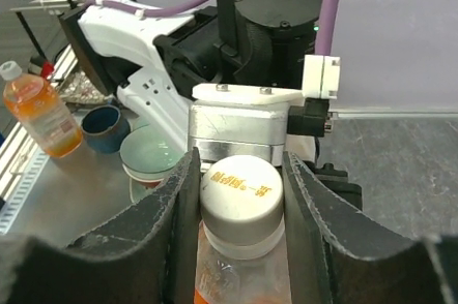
**The white cap at pixel [242, 185] is the target. Which way does the tiny bottle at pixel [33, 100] have to move in the image to reach it, right or left? Answer in JSON.**
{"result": "right"}

**relative to the white cap at pixel [242, 185], is the tiny bottle down or up in the photo
Answer in JSON.**
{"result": "up"}

**Hey, can you tell me whether the tiny bottle is closer to the camera or farther from it than the white cap at pixel [242, 185]? Answer in JSON.**
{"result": "farther"}

**Is the tiny bottle narrow enough to fit in a gripper that opens to 4.2 centimetres? Answer in JSON.**
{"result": false}

